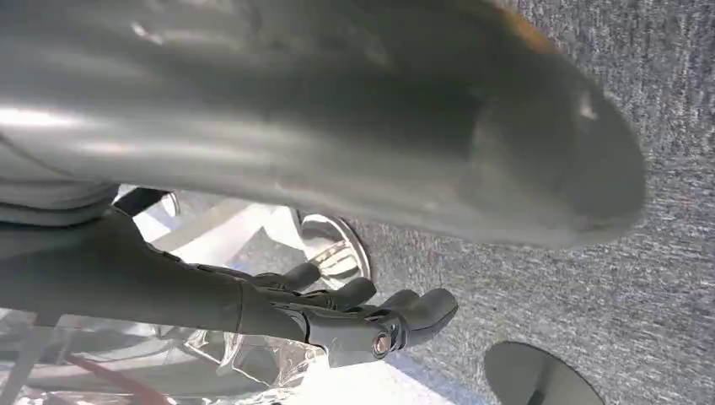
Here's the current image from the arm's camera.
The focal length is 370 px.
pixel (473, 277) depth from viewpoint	88.1 centimetres.
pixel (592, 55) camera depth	52.4 centimetres.
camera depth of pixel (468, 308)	94.0 centimetres.
